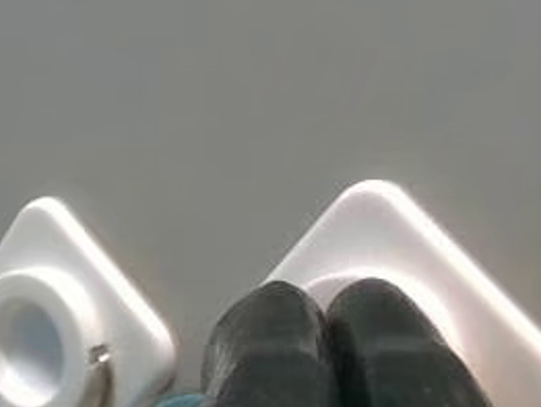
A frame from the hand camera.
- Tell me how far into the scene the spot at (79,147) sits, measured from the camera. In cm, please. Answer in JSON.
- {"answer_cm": 14.6}
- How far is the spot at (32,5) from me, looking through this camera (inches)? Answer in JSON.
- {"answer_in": 6.0}
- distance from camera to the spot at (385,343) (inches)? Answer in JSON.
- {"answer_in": 3.3}
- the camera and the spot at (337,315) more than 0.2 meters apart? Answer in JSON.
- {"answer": false}
